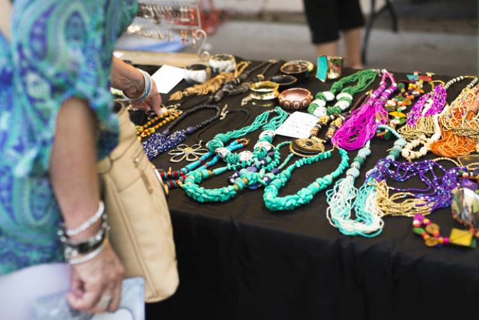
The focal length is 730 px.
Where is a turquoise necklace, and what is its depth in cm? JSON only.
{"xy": [359, 197], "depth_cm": 138.1}
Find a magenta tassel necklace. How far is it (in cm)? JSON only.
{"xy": [366, 118], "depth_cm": 160.7}
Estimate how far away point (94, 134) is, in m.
1.094
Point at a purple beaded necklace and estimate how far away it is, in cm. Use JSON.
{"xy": [427, 177], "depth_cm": 140.9}
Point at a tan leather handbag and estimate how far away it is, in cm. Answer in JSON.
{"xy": [138, 214], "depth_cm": 122.1}
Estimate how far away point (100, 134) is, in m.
1.110
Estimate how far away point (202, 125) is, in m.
1.692
